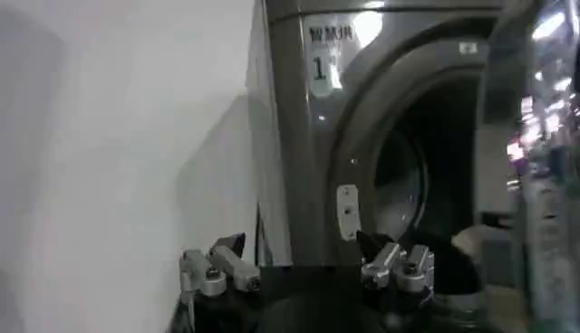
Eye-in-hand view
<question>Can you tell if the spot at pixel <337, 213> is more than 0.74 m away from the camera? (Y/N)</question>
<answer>N</answer>
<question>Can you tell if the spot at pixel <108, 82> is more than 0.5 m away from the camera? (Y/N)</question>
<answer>Y</answer>
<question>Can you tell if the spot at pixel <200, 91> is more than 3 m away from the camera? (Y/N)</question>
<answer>N</answer>
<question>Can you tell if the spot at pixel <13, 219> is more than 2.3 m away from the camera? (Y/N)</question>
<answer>N</answer>
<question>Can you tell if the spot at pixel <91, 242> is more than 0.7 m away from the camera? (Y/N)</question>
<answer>Y</answer>
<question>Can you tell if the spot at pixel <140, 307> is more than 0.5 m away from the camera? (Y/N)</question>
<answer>Y</answer>
